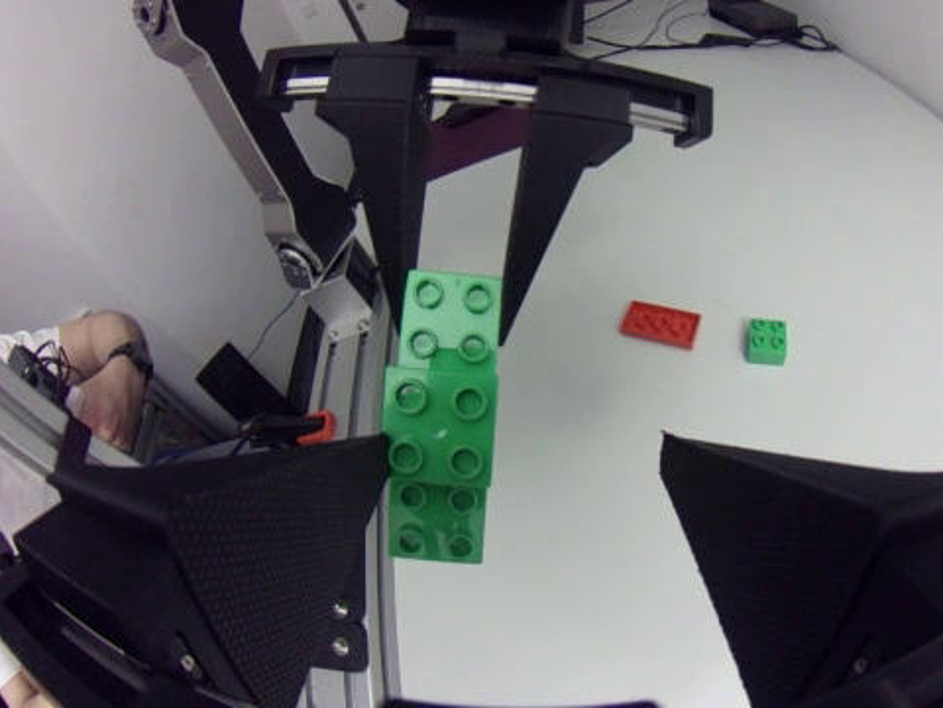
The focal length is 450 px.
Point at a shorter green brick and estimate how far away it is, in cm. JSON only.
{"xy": [437, 402], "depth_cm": 12.5}
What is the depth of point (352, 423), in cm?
36.5
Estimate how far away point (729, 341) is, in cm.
34.7
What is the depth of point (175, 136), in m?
1.009
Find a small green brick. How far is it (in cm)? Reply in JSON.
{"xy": [437, 524], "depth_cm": 13.1}
